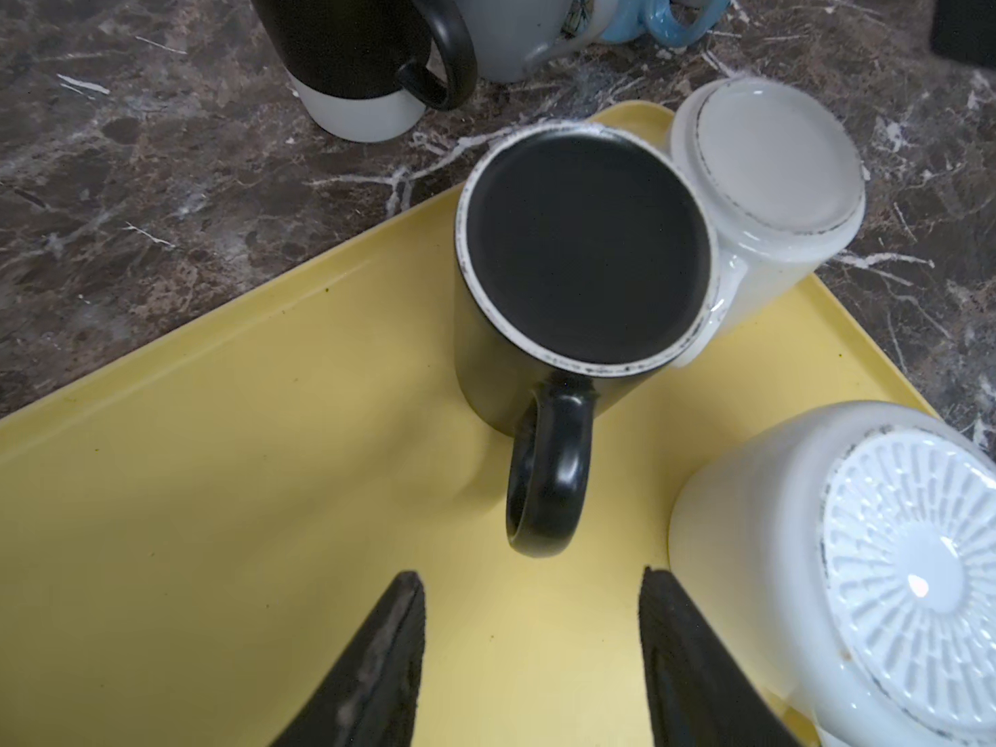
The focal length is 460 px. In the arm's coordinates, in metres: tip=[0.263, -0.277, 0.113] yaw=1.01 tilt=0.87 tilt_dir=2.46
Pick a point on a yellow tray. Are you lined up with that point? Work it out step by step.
Yellow tray: at (171, 497)
Spot straight below the gripper: (493, 576)
Error right in the image ≈ -0.127 m
Error up in the image ≈ 0.028 m
Image right, in the arm's axes = (cos(yaw), sin(yaw)) = (cos(1.01), sin(1.01)) = (0.532, 0.847)
Image up, in the arm's axes = (-sin(yaw), cos(yaw)) = (-0.847, 0.532)
Move = error right × image right + error up × image up = -0.127 × (0.532, 0.847) + 0.028 × (-0.847, 0.532) = (-0.091, -0.093) m
New position = tip + move = (0.263, -0.277) + (-0.091, -0.093) = (0.172, -0.370) m
Length of the move = √((-0.091)² + (-0.093)²) = 0.130 m
Lined up (within 0.02 m)? 0.130 ≥ 0.02, so no
